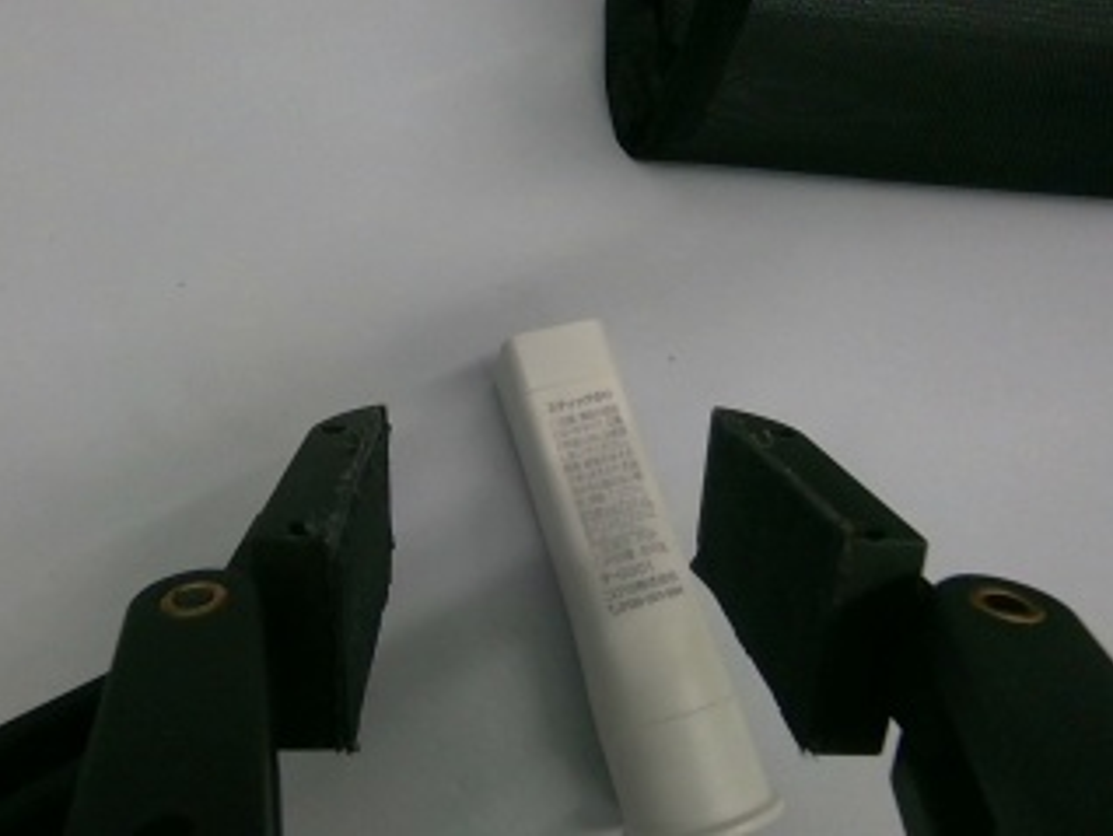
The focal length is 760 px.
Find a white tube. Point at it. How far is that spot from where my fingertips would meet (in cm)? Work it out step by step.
Where the fingertips would meet: pixel (548, 467), depth ≈ 11.4 cm
White tube: pixel (666, 708), depth ≈ 12.1 cm
Forward = object depth - fingertip depth = 12.1 - 11.4 = 0.7 cm
Right of the fingertips ≈ 2.0 cm
Down from the fingertips ≈ 3.9 cm
Distance = √(forward² + right² + down²) = √(0.7² + 2.0² + 3.9²) = 4.4 cm
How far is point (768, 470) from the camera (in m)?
0.09
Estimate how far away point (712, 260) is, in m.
0.17
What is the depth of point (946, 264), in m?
0.18
